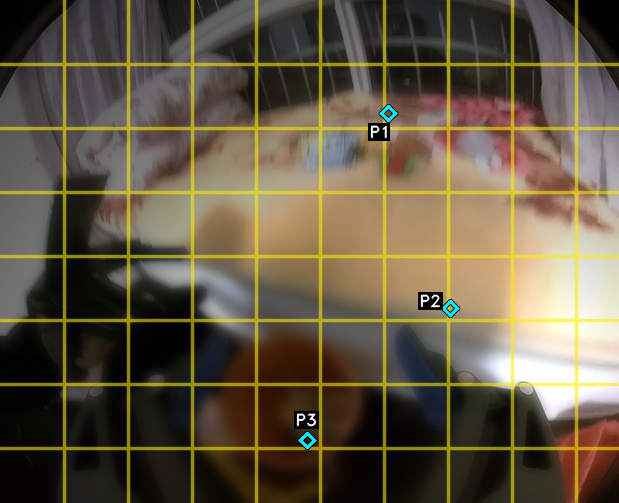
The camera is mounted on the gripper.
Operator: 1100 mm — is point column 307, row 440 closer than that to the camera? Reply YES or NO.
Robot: YES
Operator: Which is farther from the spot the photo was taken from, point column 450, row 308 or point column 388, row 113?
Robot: point column 388, row 113
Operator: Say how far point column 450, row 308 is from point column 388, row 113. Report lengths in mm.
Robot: 527 mm
